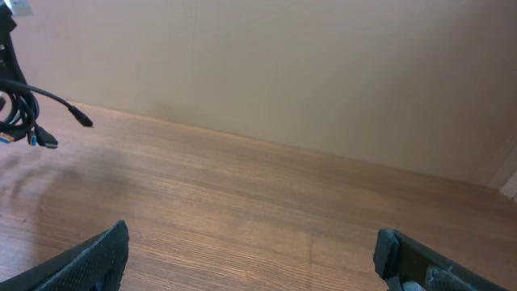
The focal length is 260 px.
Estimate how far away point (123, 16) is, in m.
0.563
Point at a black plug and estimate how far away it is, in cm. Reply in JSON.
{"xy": [47, 141], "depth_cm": 40.1}
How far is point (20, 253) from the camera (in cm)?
27.1
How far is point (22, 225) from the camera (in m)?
0.301
